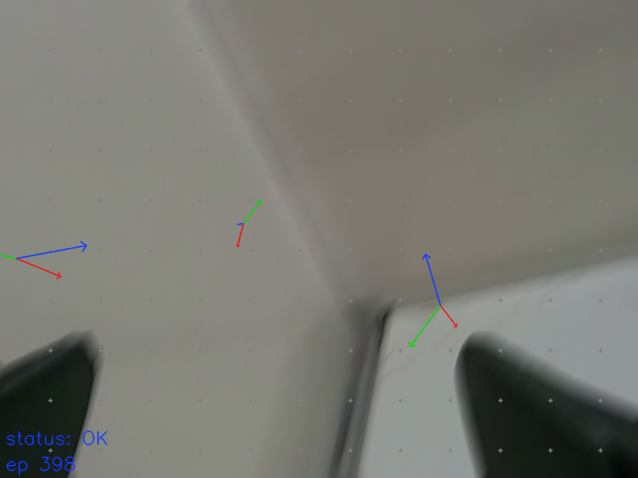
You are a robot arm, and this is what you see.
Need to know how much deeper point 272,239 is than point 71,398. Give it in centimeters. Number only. 63.3
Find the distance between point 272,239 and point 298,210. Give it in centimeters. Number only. 9.7
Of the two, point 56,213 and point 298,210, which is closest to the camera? point 56,213
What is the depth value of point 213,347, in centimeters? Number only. 58.6
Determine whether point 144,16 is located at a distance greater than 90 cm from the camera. no
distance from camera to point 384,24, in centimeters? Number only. 68.6
